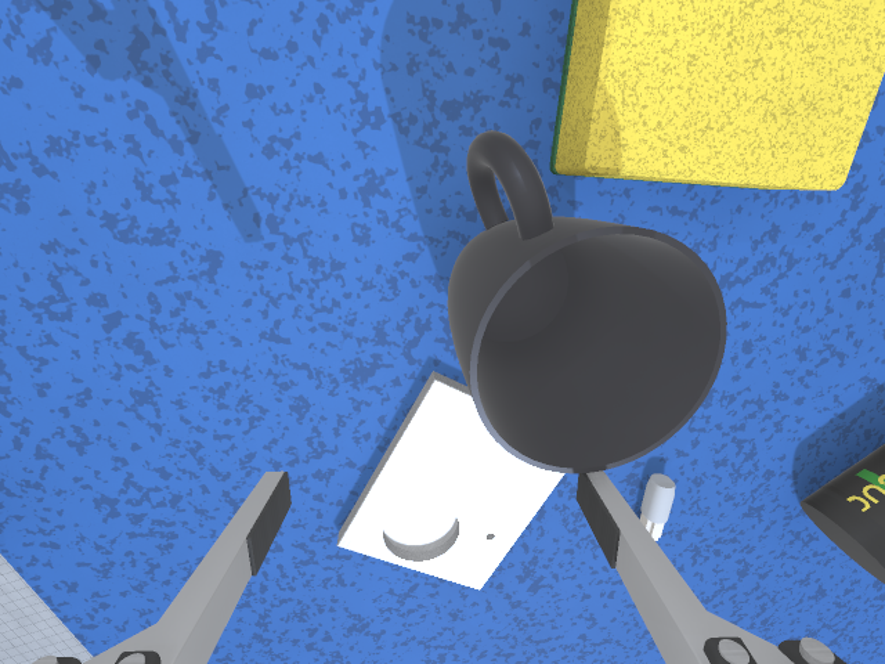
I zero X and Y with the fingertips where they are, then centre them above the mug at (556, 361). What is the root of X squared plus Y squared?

64 mm

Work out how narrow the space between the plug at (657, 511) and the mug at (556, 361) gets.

116 mm

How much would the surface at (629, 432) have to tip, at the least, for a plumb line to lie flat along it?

0 deg

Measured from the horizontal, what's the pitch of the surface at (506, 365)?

83 deg

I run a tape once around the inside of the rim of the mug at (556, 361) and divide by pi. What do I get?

70 mm

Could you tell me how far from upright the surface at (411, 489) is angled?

90 deg

